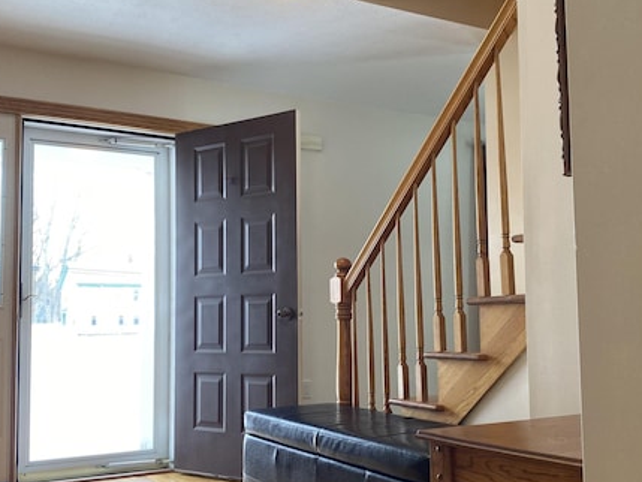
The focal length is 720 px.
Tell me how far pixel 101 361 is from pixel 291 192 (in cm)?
153

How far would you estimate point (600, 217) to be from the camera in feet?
3.42

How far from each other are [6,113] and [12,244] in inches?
27.6

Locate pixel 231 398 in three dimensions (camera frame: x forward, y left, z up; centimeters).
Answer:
(394, 50, -87)

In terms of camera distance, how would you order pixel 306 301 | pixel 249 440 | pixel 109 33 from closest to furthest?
pixel 249 440, pixel 109 33, pixel 306 301

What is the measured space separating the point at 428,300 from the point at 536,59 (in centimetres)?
340

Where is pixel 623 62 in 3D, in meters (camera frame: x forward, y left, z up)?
(1.03, -0.43, 0.25)

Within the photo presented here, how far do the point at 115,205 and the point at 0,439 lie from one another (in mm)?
1453

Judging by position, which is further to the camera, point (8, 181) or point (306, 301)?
point (306, 301)

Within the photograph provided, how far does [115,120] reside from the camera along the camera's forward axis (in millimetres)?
4111

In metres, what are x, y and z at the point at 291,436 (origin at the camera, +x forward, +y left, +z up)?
(2.52, 0.11, -0.69)

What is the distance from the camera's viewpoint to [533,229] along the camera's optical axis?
2116 mm

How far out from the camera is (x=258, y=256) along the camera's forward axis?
12.9 ft

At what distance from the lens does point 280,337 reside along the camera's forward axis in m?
3.79

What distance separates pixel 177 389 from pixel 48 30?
6.77 ft

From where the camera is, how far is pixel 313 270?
4.79 metres

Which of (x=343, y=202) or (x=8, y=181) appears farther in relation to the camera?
(x=343, y=202)

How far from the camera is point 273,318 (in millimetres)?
3831

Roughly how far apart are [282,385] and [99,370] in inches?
45.7

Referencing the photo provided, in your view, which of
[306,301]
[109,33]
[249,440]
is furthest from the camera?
[306,301]

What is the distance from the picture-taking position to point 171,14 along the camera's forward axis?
352 cm

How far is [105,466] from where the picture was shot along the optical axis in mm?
4105

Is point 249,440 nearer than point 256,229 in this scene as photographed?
Yes
